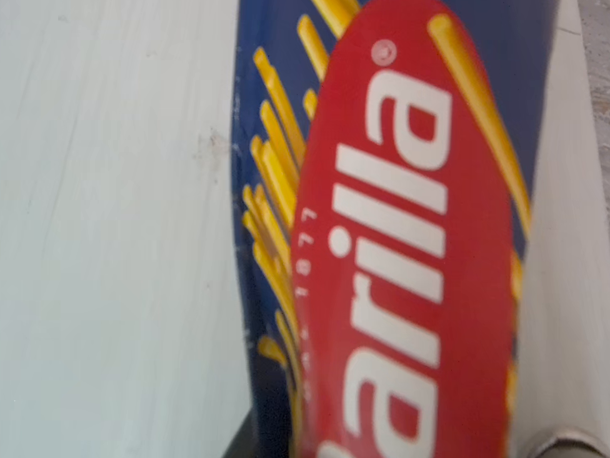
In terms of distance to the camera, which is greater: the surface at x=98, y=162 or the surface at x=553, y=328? Probably the surface at x=98, y=162.
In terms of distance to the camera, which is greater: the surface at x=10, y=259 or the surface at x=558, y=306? Probably the surface at x=10, y=259.
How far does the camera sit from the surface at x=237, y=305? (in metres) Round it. Somewhere near 0.14 m.
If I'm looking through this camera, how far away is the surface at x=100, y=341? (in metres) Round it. That's 0.14 m.
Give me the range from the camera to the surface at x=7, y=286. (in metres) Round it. The surface at x=7, y=286 sits about 0.14 m away.
